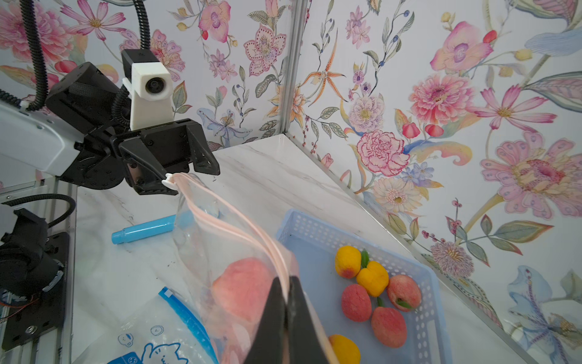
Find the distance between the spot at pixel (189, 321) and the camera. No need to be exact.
Roughly 38 centimeters.
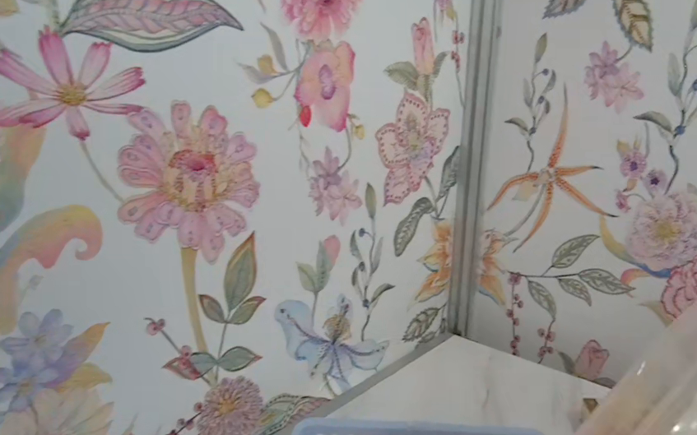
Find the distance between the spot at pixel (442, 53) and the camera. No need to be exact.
Roughly 86 centimeters.
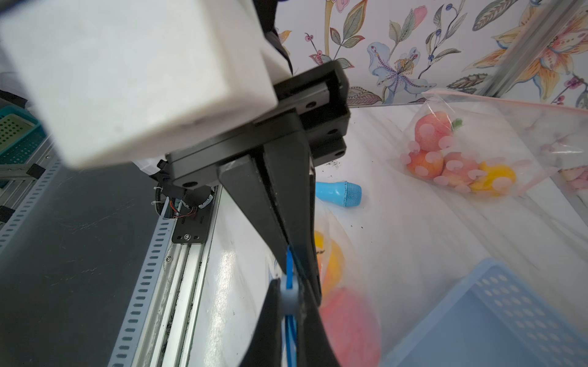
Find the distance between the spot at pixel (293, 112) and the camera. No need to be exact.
Roughly 10 centimeters.
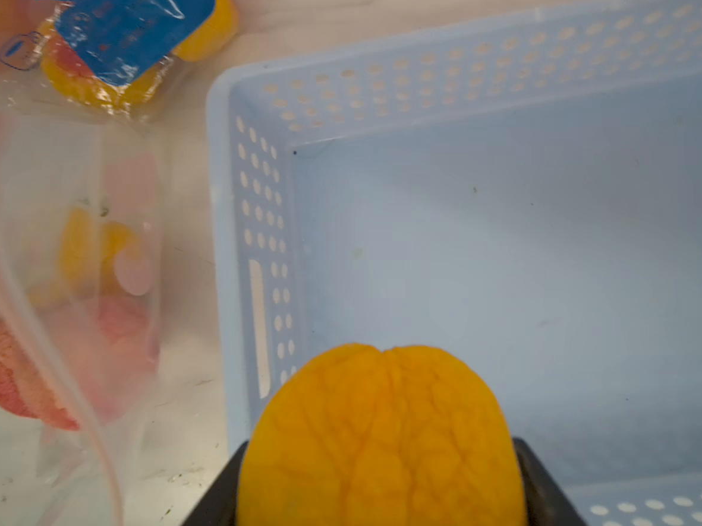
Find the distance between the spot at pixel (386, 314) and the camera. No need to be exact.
Roughly 26 centimeters.
